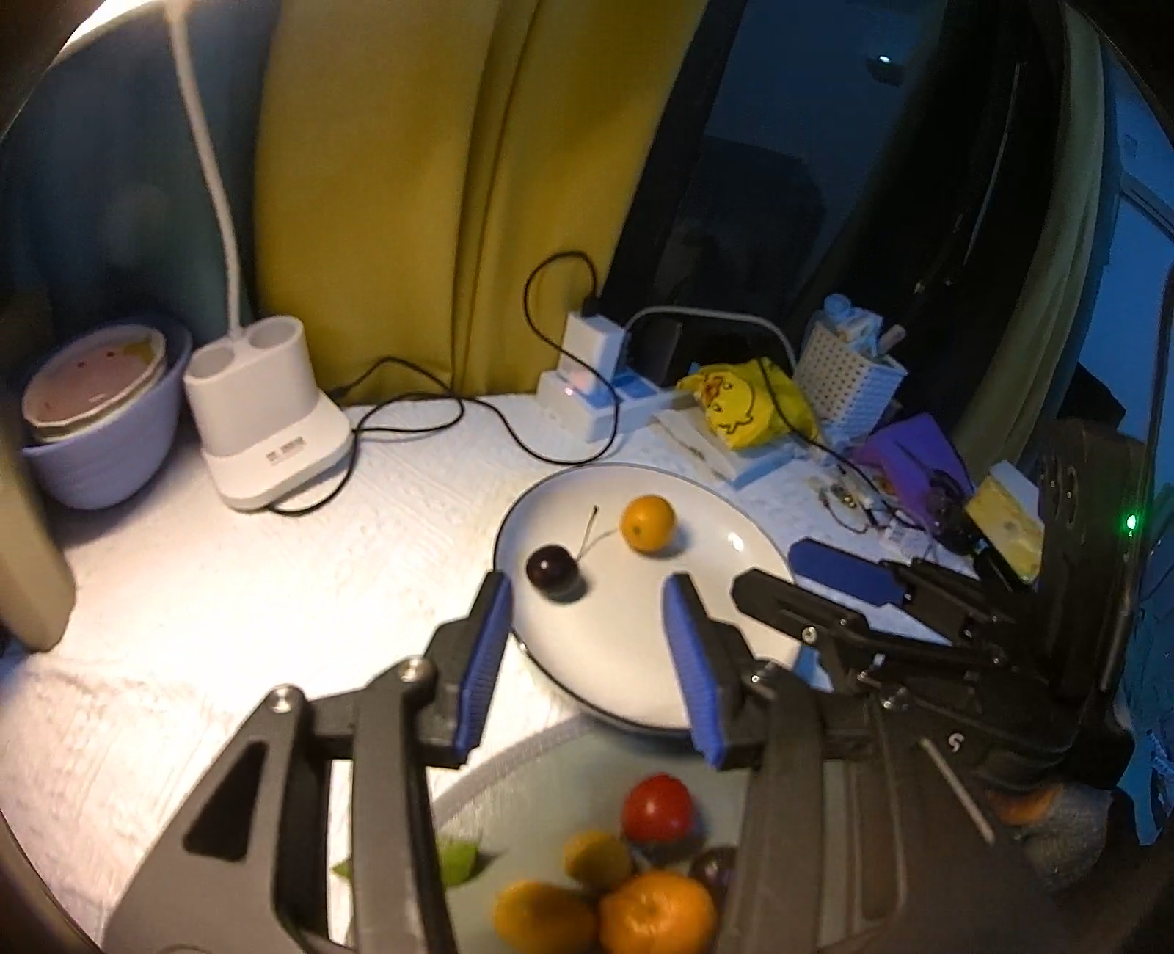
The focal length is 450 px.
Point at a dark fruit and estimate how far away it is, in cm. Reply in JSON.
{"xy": [552, 568], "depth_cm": 22.1}
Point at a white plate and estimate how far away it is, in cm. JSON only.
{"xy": [601, 643], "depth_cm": 21.6}
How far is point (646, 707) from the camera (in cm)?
19.0
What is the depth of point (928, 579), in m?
0.150
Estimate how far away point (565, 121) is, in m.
0.222
